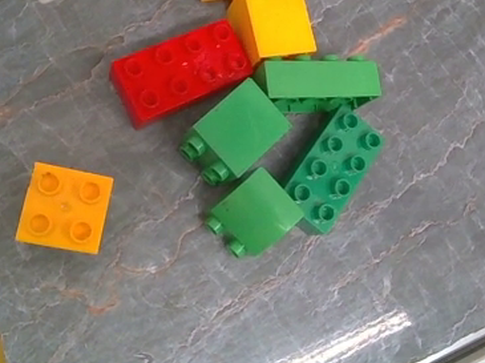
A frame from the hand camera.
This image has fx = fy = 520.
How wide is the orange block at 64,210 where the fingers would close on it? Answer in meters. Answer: about 0.031 m
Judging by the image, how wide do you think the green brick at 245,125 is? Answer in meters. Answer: about 0.031 m
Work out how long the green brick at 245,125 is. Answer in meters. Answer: about 0.047 m
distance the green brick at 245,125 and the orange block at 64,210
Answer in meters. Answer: about 0.089 m
